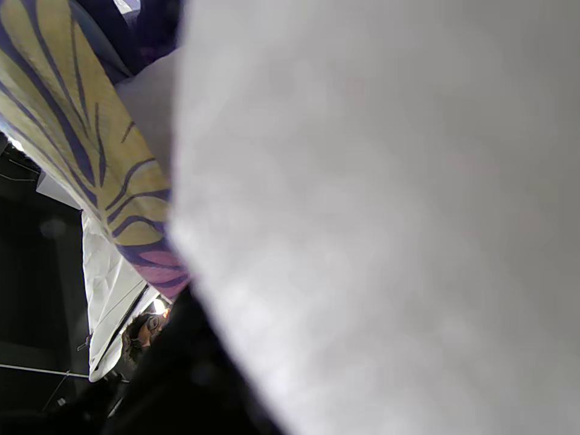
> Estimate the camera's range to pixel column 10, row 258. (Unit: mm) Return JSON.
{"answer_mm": 3703}
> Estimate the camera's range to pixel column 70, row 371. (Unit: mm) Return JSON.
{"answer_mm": 2950}
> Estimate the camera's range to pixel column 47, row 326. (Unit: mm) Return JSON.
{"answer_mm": 3234}
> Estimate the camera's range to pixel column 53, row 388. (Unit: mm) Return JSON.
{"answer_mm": 2952}
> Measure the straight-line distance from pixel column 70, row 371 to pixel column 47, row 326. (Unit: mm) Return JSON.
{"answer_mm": 562}
